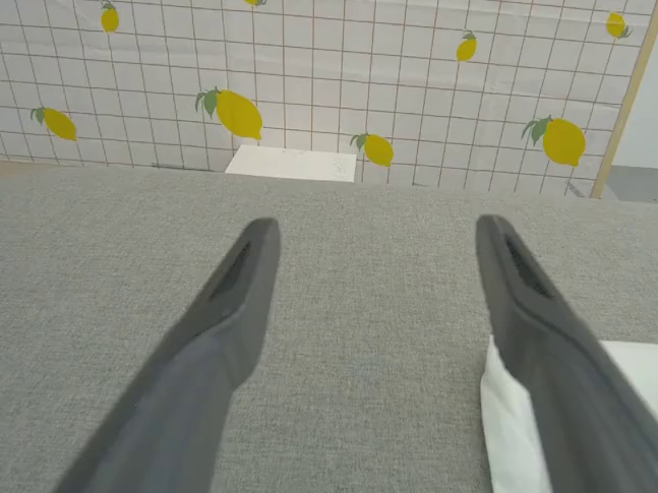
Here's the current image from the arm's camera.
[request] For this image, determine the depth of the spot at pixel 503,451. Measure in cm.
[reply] Its depth is about 21.1 cm.
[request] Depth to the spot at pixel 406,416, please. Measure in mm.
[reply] Close to 225 mm.
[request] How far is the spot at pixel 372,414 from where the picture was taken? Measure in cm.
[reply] The depth is 22.6 cm.
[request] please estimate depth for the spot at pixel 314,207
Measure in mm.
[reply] 363 mm or so.
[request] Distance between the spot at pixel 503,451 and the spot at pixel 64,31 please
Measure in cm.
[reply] Around 88.8 cm, point to point.
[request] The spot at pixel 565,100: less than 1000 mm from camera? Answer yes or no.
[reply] yes
